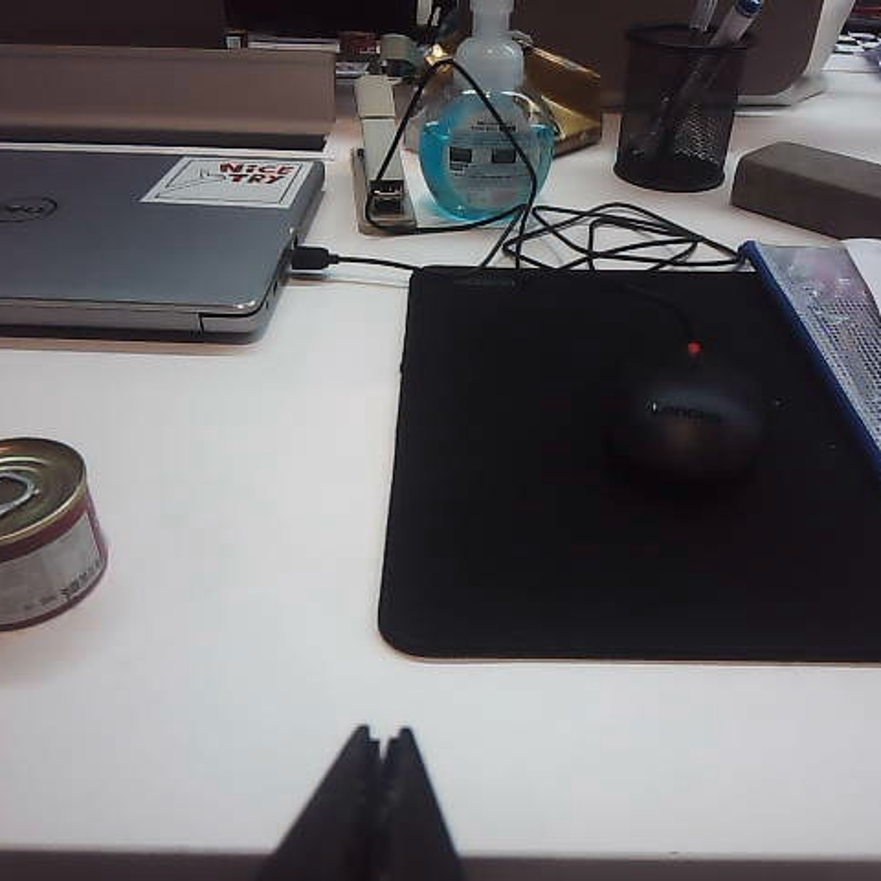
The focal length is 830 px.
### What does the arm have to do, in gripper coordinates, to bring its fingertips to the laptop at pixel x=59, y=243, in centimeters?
left 22.0 cm, down 6.7 cm, forward 38.0 cm

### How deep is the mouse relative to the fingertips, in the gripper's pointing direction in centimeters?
about 22.2 cm

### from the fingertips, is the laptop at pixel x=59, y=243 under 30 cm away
no

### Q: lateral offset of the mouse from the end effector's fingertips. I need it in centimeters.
right 9.1 cm

